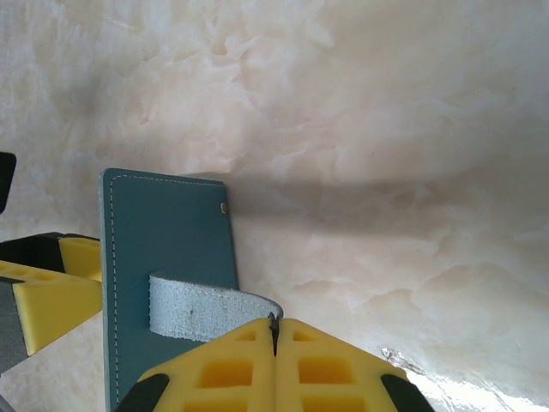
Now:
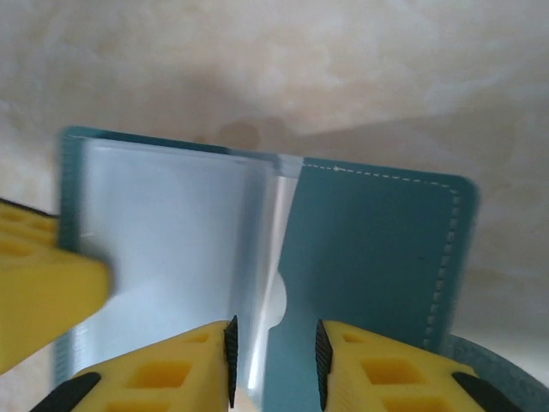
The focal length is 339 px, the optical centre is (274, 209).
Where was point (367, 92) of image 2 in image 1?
[242, 166]
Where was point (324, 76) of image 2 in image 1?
[218, 158]
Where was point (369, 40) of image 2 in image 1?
[237, 131]
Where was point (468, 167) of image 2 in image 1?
[301, 210]
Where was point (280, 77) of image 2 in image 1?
[196, 161]
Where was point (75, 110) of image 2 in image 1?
[90, 196]
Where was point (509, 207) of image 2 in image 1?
[326, 234]
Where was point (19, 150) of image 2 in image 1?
[62, 228]
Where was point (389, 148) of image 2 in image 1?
[258, 203]
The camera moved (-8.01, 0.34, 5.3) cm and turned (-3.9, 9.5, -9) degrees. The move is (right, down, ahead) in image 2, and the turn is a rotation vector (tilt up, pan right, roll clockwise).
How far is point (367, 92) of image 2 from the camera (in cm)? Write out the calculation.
Same point in image 1: (242, 166)
Lens distortion: small
With the camera's turn undone = (242, 166) rotated by (3.9, -9.5, 9) degrees = (193, 132)
Parallax in x = 193 − 367 = -174 px
Pixels from centre = 193 − 274 = -81 px
Depth = (focal length × move right − pixels from centre × move ahead) / parallax = (339 × (-8.01) − (-81) × 5.3) / (-174) = (-2715.39 − (-429.3)) / (-174) = -2286.09 / (-174) = 13.1 cm
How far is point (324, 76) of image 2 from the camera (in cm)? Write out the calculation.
Same point in image 1: (218, 158)
Lens distortion: small
With the camera's turn undone = (218, 158) rotated by (3.9, -9.5, 9) degrees = (168, 118)
Parallax in x = 168 − 324 = -156 px
Pixels from centre = 168 − 274 = -106 px
Depth = (focal length × move right − pixels from centre × move ahead) / parallax = (339 × (-8.01) − (-106) × 5.3) / (-156) = (-2715.39 − (-561.8)) / (-156) = -2153.59 / (-156) = 13.8 cm
